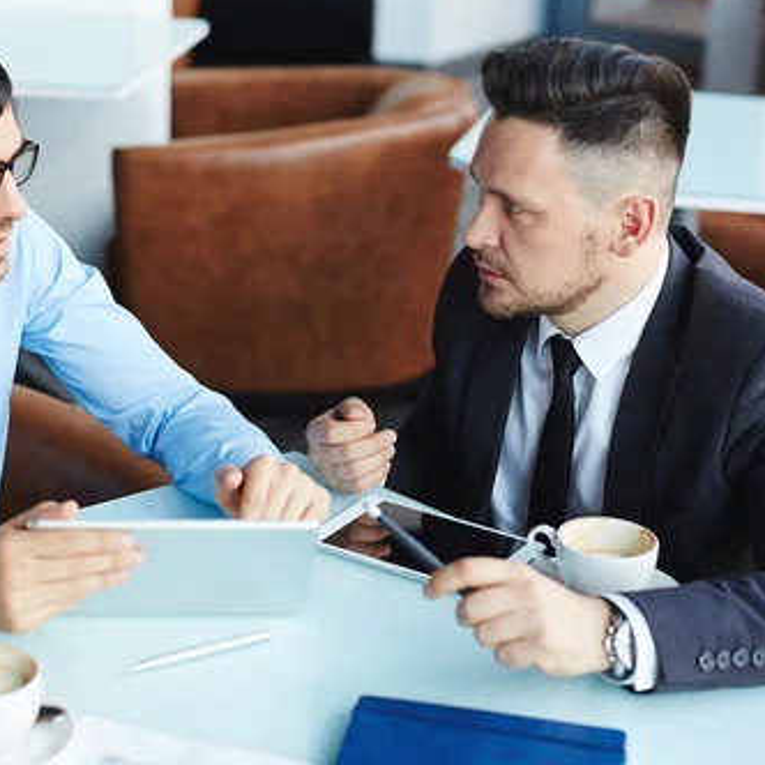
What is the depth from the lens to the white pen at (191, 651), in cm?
173.0
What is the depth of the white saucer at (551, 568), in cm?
187.5
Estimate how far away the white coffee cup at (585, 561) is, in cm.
180.3
